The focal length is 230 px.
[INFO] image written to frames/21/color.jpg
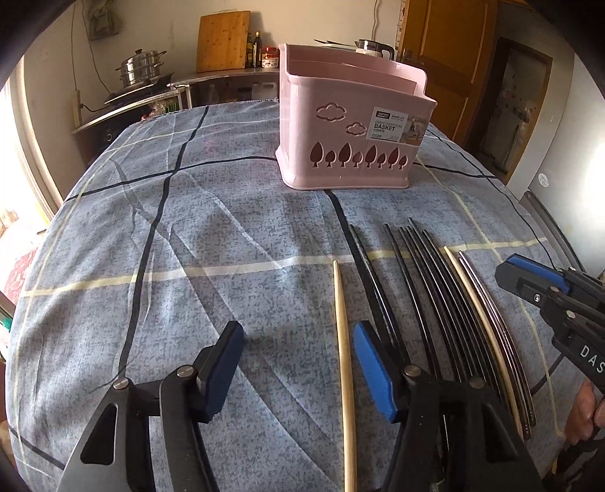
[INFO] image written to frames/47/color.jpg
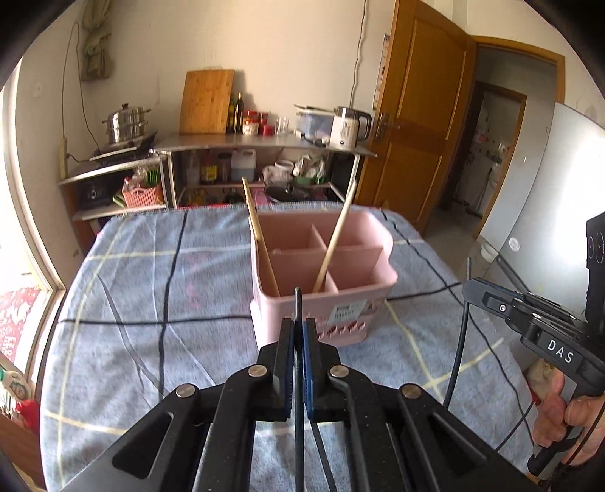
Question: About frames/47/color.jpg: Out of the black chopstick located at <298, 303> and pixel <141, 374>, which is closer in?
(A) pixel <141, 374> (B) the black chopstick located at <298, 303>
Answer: B

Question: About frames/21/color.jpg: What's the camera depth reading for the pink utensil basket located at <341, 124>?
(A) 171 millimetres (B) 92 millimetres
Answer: A

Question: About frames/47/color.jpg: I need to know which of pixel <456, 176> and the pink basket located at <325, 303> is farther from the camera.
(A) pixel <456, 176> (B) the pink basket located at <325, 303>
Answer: A

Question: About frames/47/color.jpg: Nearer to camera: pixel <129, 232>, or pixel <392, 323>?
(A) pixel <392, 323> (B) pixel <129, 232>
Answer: A

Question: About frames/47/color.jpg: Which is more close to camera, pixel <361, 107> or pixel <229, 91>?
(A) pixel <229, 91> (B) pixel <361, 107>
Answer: A

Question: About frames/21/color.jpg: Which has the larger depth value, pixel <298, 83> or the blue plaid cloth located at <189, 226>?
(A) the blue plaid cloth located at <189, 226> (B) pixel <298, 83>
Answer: A

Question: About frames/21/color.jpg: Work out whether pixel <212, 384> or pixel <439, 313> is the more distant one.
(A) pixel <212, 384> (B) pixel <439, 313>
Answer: B

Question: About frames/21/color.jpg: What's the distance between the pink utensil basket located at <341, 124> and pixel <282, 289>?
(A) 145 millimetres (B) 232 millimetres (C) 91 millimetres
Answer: A

